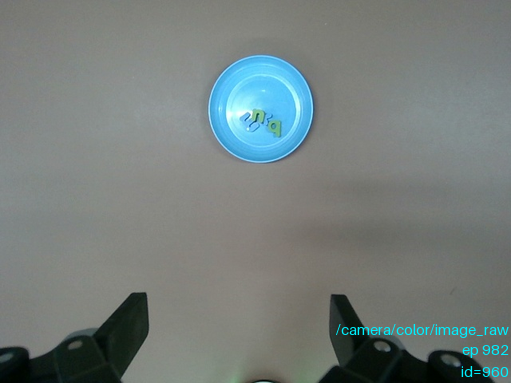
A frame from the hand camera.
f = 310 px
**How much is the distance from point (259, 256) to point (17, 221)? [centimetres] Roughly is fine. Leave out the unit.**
54

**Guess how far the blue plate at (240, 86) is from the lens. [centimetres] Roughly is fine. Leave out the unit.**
60

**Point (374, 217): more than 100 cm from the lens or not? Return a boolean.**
false

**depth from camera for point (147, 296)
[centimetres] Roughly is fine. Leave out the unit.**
69

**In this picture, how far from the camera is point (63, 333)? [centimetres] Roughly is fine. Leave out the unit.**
72

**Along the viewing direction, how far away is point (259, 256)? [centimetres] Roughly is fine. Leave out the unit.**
66

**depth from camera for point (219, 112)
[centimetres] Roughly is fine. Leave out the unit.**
60

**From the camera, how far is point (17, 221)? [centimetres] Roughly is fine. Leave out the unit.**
68

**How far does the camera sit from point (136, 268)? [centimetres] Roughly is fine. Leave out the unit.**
68

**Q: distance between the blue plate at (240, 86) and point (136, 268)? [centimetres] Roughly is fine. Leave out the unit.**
45

